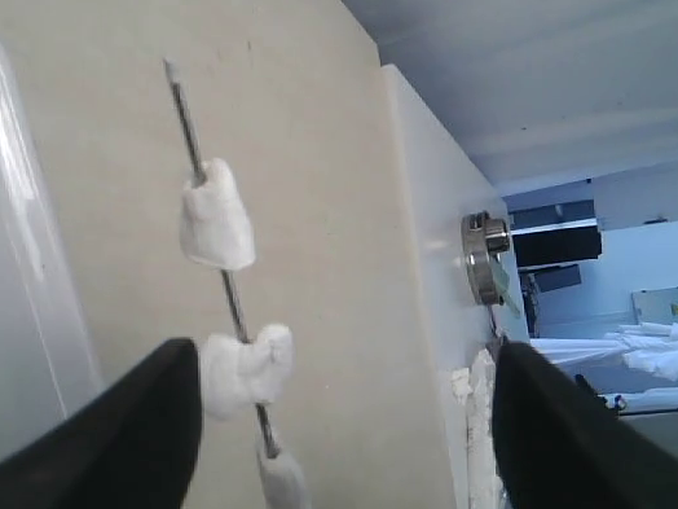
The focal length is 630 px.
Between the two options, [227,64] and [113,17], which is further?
[227,64]

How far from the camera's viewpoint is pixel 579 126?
176.0cm

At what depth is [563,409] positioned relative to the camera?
9.2 cm

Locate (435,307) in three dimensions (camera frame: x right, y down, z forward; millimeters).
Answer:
(147, 80, 975)

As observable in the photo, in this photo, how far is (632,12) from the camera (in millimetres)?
1162

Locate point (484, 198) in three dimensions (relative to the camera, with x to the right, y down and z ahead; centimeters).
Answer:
(41.9, -16.0, 182.4)

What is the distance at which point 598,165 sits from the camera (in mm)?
2182

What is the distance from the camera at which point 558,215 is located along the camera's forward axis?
530.4 centimetres

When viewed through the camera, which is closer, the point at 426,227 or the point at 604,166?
the point at 426,227

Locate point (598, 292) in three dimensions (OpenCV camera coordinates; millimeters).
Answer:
(2219, 317, 5497)

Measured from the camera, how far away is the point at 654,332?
11.994 feet

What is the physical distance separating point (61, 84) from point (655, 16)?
1193 mm

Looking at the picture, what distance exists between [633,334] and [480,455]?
3033mm

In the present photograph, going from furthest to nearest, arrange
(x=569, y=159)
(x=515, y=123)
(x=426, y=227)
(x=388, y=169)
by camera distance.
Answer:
(x=569, y=159), (x=515, y=123), (x=426, y=227), (x=388, y=169)

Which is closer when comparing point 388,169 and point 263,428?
point 263,428

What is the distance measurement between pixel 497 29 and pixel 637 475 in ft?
3.926

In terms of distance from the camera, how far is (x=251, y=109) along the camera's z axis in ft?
1.706

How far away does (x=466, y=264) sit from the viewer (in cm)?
130.1

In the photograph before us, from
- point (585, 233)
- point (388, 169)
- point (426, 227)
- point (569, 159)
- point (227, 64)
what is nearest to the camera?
point (227, 64)

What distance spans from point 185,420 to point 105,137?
0.269 meters

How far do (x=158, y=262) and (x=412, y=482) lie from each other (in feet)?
1.622

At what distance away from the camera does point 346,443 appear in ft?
1.926

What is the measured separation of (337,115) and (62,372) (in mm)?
510
